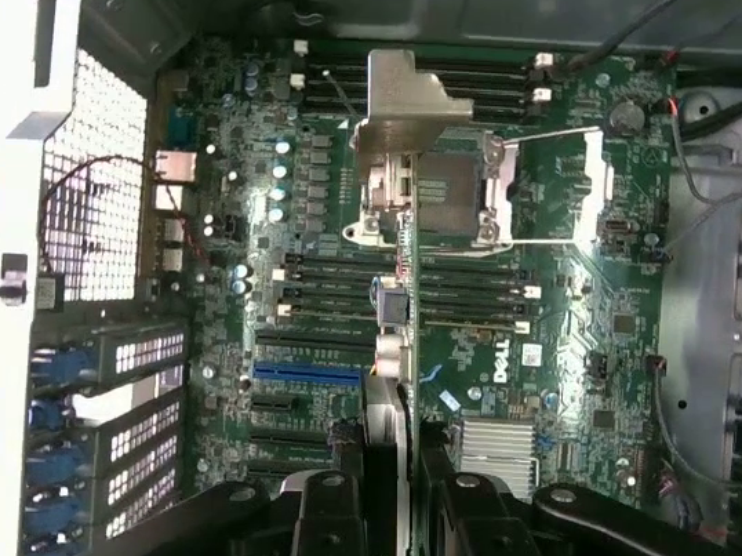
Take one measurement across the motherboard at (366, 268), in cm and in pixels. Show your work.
Physical size ≈ 30.2 cm
Opposite edges: (159, 261), (660, 279)
Size in the image = √((660 − 159)² + (279 − 261)²) = 501 px
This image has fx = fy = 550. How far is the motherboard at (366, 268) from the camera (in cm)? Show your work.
Distance from the camera = focal length × physical size / size in the image = 550 × 30.2 / 501 = 33.2 cm
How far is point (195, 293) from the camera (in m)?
0.340
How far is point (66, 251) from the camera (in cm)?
23.7
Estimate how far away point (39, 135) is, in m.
0.193
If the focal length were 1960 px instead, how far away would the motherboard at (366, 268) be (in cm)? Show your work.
Distance from the camera = focal length × physical size / size in the image = 1960 × 30.2 / 501 = 118.1 cm
